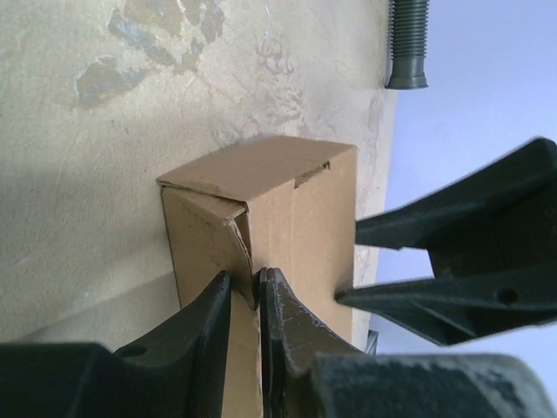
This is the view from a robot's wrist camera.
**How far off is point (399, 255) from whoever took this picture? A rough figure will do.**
Close to 69 centimeters.

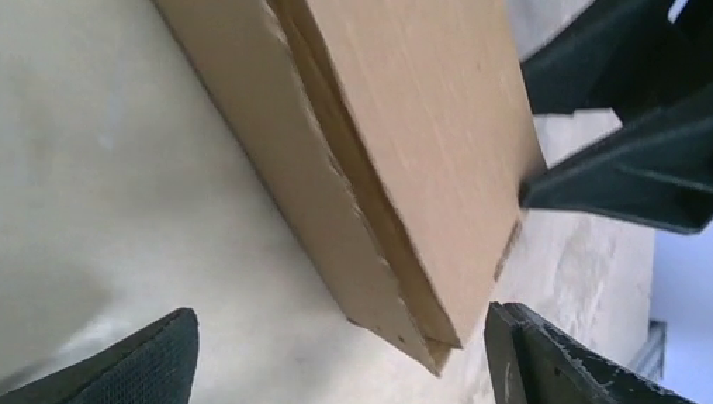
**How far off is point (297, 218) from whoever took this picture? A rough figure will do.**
Close to 20 centimeters.

